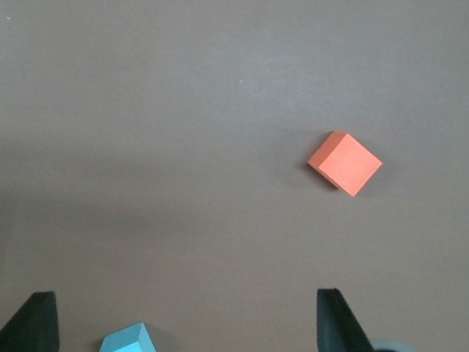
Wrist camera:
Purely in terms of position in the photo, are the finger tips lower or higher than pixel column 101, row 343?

higher

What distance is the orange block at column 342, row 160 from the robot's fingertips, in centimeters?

44.0 cm

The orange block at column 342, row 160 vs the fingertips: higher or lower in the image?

higher

